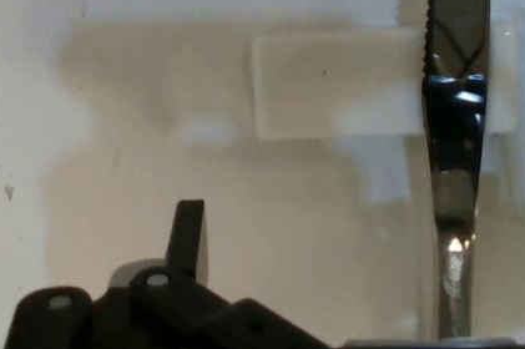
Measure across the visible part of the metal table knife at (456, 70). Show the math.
Actual size ≈ 1.7 cm
Endpoints: (424, 68), (487, 72)
Size in pixels = √((487 − 424)² + (72 − 68)²) = 63 px
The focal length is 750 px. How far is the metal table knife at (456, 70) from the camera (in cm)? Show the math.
Depth = focal length × actual size / size in pixels = 750 × 1.7 / 63 = 20.2 cm
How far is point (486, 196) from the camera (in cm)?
22.7
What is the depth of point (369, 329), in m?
0.238
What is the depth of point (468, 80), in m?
0.206
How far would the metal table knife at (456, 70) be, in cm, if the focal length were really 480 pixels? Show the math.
Depth = focal length × actual size / size in pixels = 480 × 1.7 / 63 = 13.0 cm
